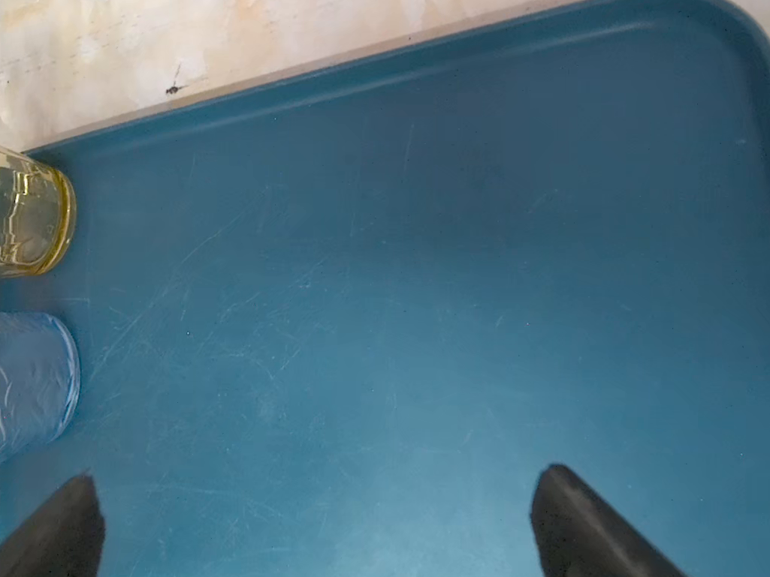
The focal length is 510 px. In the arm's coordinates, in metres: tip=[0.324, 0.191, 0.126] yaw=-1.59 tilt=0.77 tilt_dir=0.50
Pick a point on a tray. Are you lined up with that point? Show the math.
Tray: at (450, 263)
Spot straight below the gripper: (449, 411)
Error right in the picture ~ 0.003 m
Error up in the picture ~ 0.053 m
Picture right, in the arm's axes = (cos(yaw), sin(yaw)) = (cos(-1.59), sin(-1.59)) = (-0.019, -1.000)
Picture up, in the arm's axes = (-sin(yaw), cos(yaw)) = (1.000, -0.019)
Move = error right * picture right + error up * picture up = 0.003 * (-0.019, -1.000) + 0.053 * (1.000, -0.019) = (0.053, -0.004) m
New position = tip + move = (0.324, 0.191) + (0.053, -0.004) = (0.377, 0.187) m
Length of the move = sqrt(0.053**2 + (-0.004)**2) = 0.053 m
Lined up (within 0.02 m)? 0.053 >= 0.02, so no
